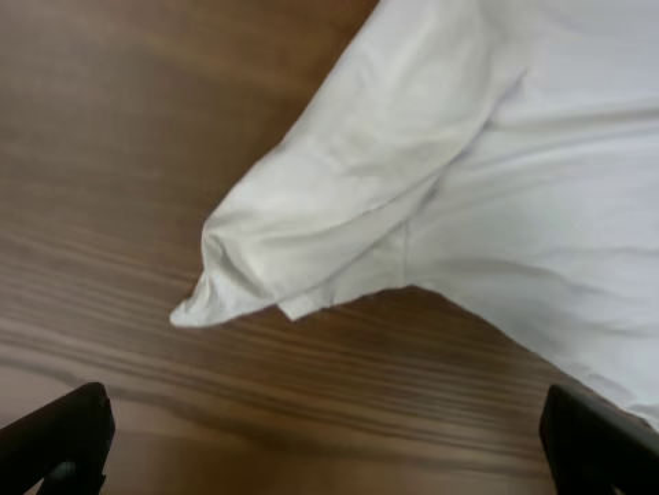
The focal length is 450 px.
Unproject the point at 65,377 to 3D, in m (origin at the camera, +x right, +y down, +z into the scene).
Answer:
(-0.191, 0.094, 0.320)

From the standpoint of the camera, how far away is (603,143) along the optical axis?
338mm

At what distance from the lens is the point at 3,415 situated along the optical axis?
12.61 inches

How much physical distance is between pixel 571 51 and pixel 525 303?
19.2cm

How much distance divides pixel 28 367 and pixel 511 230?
370 mm

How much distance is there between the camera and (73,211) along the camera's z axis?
0.965ft

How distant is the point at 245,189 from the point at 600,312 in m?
0.31

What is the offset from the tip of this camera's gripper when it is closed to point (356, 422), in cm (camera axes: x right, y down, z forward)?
(2.3, 11.0, 27.1)

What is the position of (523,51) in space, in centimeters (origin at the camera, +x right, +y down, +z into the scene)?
(13.8, -13.8, 31.3)

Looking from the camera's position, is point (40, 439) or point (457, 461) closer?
point (40, 439)

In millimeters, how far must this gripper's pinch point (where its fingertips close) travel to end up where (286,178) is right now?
231

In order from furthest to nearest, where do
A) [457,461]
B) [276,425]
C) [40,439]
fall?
[457,461] → [276,425] → [40,439]

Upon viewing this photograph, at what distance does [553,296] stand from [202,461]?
31.4cm

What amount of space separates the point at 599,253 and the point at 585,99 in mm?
123

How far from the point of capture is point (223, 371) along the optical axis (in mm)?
338

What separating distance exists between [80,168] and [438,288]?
0.27 metres

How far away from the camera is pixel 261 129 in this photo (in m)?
0.30

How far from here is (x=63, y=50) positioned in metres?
0.27

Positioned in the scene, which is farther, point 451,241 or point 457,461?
point 457,461

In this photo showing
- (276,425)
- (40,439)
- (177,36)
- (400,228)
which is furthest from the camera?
(276,425)

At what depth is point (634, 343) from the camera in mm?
388

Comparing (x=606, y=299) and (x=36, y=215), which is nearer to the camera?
(x=36, y=215)

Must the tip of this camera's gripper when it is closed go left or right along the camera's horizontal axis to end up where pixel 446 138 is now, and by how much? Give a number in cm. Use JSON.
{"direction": "right", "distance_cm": 8.5}

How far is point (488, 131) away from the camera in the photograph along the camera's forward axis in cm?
32.3

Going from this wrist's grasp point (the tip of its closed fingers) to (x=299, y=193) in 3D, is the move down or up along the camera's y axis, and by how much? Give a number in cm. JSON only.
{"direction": "up", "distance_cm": 7.2}

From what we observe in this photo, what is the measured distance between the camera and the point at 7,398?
31.7 cm

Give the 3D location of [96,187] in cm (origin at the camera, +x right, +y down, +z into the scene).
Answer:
(-15.3, -3.9, 29.3)
